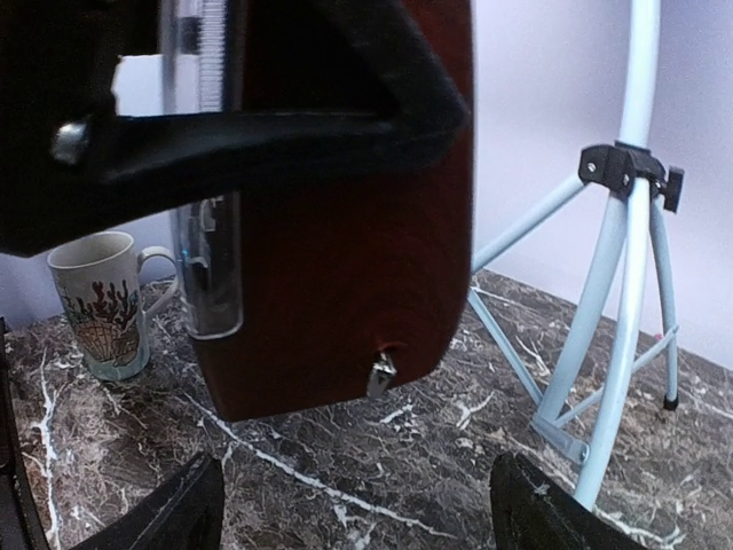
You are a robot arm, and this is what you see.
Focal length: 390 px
If a robot told to pick up whichever of the reddish-brown metronome @ (343, 230) or the mug @ (102, 304) is on the right grabbed the wrong one, which did it grab? Return JSON. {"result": "the mug"}
Which way should the camera turn, left or right, for the mug @ (102, 304) to still be visible after whatever is at the centre of the current view has left the frame? Return JSON. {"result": "left"}
